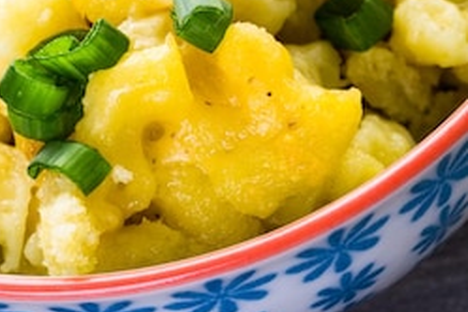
- camera depth of the chopped green onion @ (81,51): 36.7 centimetres
- true distance the surface at (49,175) to the chopped green onion @ (81,51): 1.9 centimetres
- the surface at (380,78) to the surface at (153,168) straight line: 4.1 centimetres
